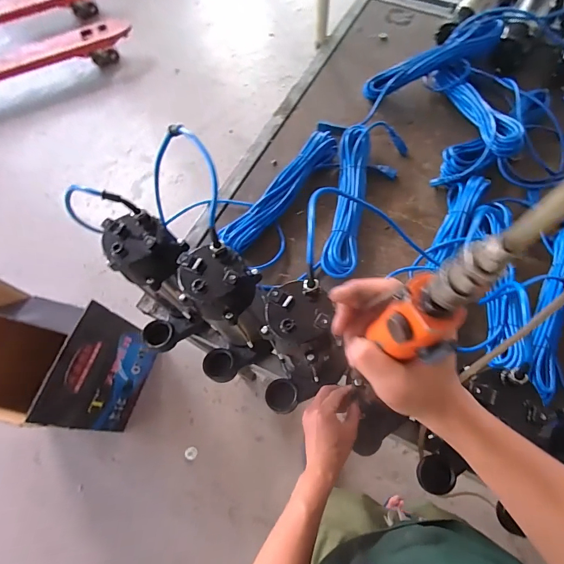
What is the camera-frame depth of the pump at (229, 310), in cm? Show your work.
Edge pixels: (215, 237), (252, 364)
Physical span parallel to the image plane ≈ 20.7 cm
Span in the image = √((252 - 215)² + (364 - 237)²) = 132 px
Focal length ≈ 360 px
Depth = focal length · physical span / span in the image = 360 · 20.7 / 132 = 56.5 cm
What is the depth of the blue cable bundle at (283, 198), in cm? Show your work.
Edge pixels: (333, 137), (228, 246)
Physical span parallel to the image plane ≈ 32.4 cm
Span in the image = √((333 - 228)² + (246 - 137)²) = 151 px
Depth = focal length · physical span / span in the image = 360 · 32.4 / 151 = 77.2 cm
